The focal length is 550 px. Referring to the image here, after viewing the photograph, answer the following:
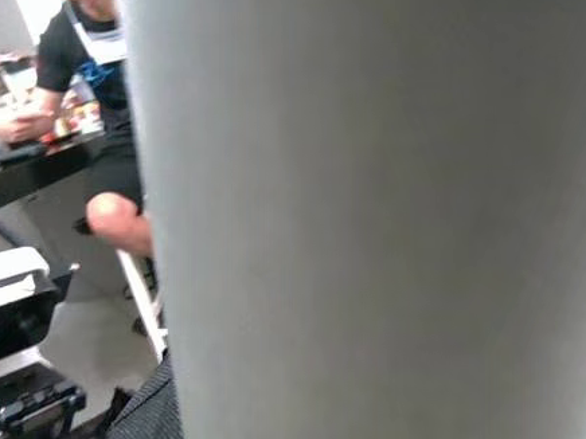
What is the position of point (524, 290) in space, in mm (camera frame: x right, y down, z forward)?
(19, 6, 44)

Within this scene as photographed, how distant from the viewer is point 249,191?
0.150 feet

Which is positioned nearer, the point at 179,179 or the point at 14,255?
the point at 179,179

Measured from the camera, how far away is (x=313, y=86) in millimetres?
41

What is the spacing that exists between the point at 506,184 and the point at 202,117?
2.5cm

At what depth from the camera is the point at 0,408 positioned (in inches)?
8.50

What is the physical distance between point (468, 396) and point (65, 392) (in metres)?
0.220

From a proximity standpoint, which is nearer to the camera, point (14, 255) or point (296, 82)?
point (296, 82)

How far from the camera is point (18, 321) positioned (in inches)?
8.59

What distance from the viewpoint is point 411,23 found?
0.126 ft

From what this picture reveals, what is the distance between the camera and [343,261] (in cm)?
4.4

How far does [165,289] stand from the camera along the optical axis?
0.186 feet

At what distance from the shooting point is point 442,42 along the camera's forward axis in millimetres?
38

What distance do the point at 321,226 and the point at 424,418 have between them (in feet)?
0.067

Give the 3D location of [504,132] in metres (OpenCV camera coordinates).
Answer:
(0.016, -0.006, 0.040)
